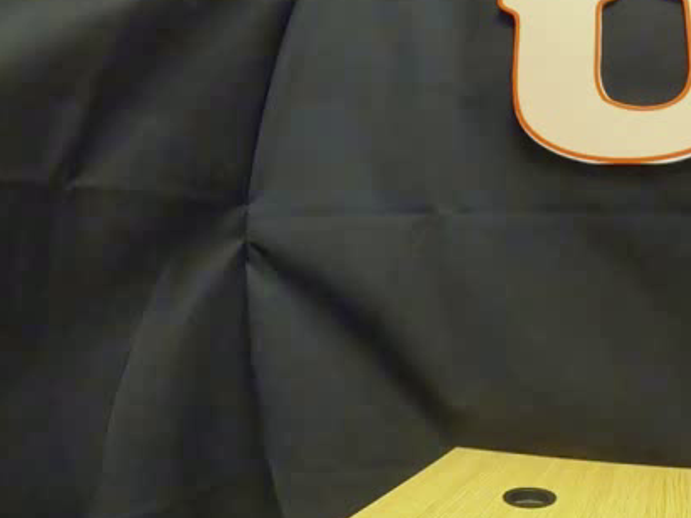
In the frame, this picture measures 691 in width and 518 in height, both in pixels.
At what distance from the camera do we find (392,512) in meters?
0.465

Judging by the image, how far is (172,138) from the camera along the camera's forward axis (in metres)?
0.633

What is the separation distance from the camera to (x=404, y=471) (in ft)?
2.215

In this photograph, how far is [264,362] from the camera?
0.722 metres

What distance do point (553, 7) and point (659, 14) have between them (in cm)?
13.7

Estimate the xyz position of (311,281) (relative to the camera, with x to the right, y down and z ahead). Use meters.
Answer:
(-0.044, 0.032, 0.713)

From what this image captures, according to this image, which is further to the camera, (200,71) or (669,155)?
(200,71)

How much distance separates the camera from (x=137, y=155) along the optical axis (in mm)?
591

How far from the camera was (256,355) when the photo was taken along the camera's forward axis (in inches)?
28.47

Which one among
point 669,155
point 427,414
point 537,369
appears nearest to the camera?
point 669,155

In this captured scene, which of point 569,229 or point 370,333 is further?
point 370,333

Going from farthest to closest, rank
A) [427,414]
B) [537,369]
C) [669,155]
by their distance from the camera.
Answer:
[427,414] > [537,369] > [669,155]

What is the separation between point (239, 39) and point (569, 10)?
0.438 meters

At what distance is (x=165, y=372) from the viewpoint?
0.599m

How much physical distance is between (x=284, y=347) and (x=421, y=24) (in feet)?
1.752

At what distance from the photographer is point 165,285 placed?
617 millimetres

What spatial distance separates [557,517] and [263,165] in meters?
0.616

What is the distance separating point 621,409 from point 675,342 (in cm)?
11.6

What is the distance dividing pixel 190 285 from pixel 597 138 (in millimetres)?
516

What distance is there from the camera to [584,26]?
58.5cm

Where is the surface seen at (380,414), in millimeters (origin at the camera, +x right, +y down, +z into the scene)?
(41, 231, 688)

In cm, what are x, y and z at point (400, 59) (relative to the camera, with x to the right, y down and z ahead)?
(5.0, -31.6, 71.4)
